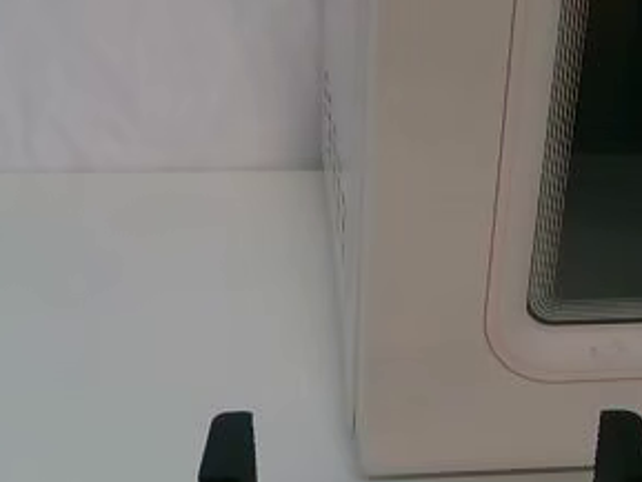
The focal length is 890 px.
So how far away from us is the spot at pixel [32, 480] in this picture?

~34.2 cm

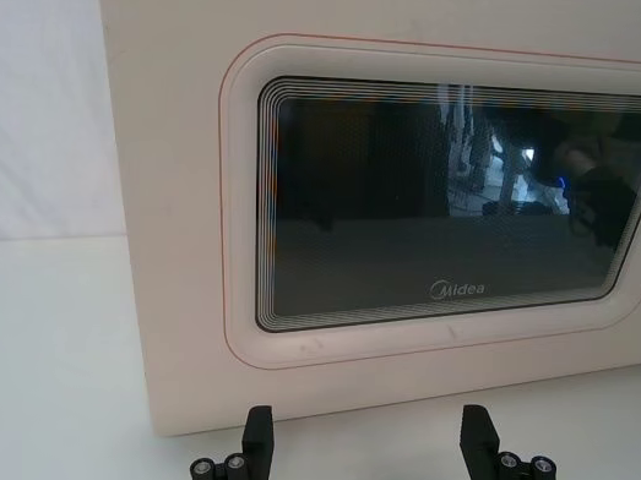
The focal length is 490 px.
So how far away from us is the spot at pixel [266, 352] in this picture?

~24.4 cm

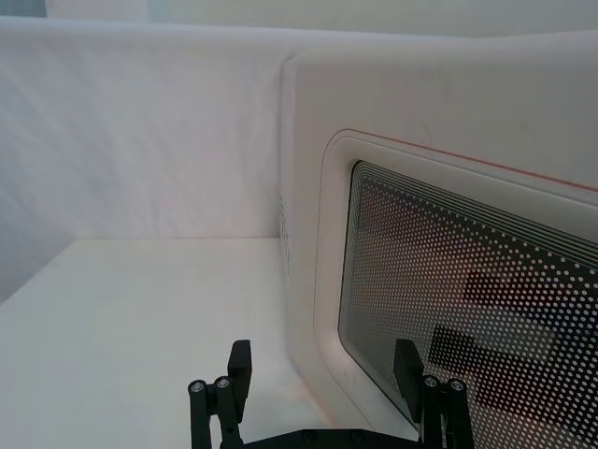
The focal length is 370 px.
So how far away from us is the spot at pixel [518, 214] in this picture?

~12.5 cm

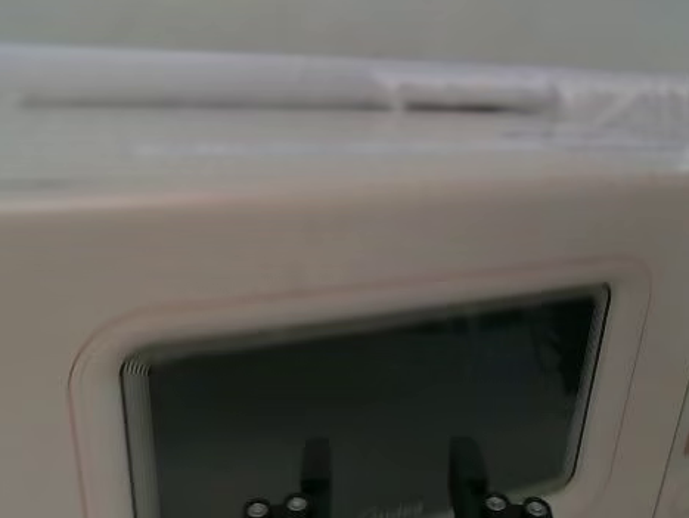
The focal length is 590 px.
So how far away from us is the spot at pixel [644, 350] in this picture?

~29.7 cm

